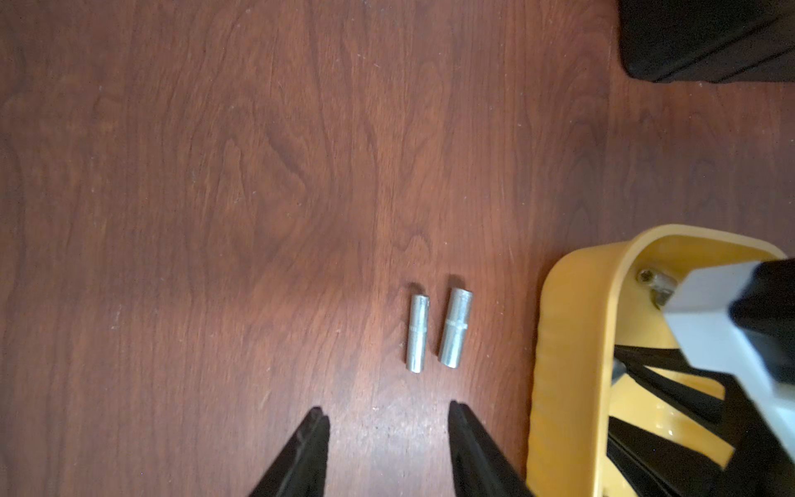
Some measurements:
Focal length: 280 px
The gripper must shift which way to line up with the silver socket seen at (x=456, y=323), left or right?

Right

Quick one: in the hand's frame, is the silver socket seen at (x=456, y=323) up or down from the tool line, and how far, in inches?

Down by 1.3 inches

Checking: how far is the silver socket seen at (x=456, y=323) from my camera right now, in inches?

7.2 inches

